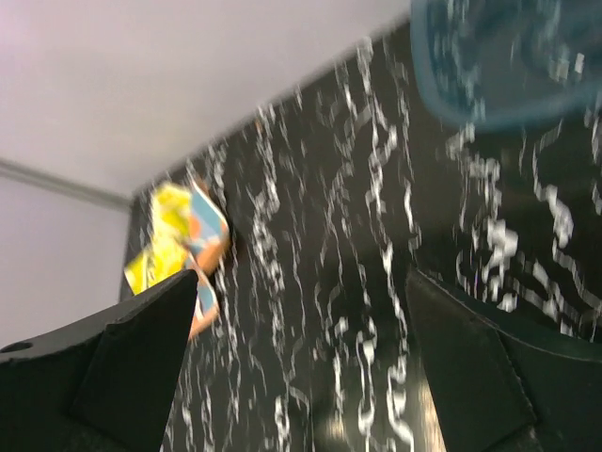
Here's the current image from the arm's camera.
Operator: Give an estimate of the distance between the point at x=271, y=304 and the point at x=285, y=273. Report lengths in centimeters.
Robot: That's roughly 5.1 centimeters.
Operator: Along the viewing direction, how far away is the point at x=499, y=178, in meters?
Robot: About 0.382 meters from the camera.
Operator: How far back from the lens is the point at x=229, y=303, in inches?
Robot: 24.0 inches.
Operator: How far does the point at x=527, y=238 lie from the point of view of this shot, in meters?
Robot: The point at x=527, y=238 sits about 0.351 meters away.
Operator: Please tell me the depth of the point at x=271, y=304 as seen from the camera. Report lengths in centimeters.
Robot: 54.9 centimeters.
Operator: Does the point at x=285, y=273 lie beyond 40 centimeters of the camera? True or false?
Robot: true
